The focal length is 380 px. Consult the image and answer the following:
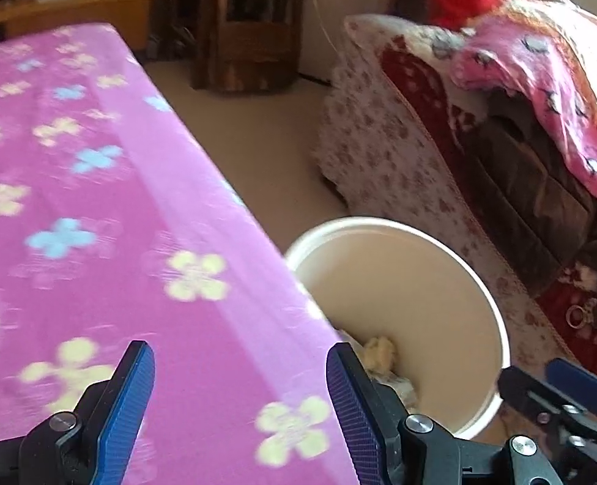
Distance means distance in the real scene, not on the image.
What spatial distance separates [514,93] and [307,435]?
568 millimetres

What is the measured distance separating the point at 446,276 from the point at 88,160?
40.0cm

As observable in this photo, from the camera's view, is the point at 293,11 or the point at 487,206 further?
the point at 293,11

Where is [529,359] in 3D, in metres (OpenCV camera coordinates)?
(0.430, 0.201, 0.571)

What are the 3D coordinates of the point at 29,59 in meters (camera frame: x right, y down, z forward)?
(-0.377, -0.278, 0.397)

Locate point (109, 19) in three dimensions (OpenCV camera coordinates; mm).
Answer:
(-628, -806, 1041)

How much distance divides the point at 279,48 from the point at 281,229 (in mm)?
805

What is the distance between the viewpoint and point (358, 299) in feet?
1.646

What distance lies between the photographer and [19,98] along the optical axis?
1.039 feet

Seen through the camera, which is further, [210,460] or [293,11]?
[293,11]

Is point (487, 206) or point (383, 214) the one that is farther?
point (383, 214)

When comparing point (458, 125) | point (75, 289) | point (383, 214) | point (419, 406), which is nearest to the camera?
point (75, 289)

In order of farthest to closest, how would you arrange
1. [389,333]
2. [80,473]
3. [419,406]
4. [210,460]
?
[389,333] > [419,406] > [210,460] > [80,473]

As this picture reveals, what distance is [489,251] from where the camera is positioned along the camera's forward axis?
0.603 m

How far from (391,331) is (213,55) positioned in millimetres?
1128

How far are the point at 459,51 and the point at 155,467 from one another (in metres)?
0.680

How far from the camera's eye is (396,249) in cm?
44.4

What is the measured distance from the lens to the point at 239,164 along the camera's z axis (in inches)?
41.34

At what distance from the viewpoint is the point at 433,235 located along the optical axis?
0.729 meters

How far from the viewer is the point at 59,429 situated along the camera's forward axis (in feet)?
0.207

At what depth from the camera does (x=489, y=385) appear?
334 millimetres

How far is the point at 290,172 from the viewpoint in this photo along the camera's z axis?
3.530 ft

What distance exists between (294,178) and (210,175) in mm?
785
